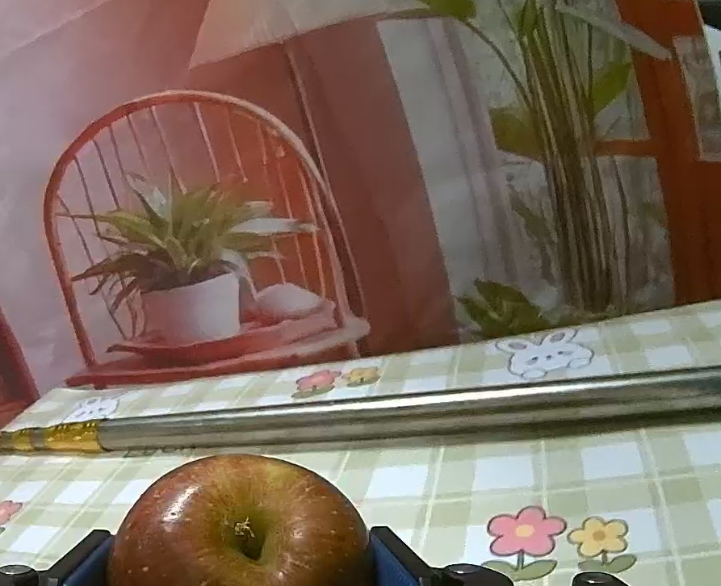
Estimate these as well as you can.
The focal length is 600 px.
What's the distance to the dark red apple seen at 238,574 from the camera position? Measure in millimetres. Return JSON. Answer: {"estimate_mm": 105}
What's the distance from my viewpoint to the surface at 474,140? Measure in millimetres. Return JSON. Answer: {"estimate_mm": 677}
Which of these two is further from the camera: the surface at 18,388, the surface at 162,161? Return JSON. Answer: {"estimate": "surface at 18,388"}
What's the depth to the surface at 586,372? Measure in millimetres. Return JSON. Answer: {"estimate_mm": 430}
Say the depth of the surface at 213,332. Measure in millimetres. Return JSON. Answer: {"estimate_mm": 798}
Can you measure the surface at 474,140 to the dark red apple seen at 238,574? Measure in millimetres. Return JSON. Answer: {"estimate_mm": 637}
